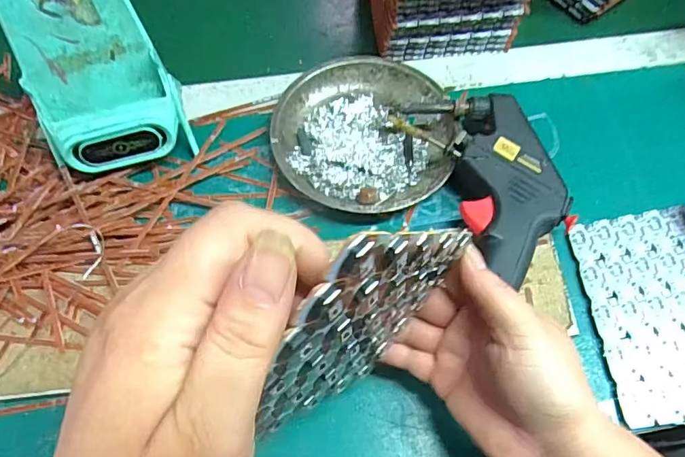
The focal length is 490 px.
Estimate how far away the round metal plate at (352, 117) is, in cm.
38.7
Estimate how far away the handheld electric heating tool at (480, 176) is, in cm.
36.6
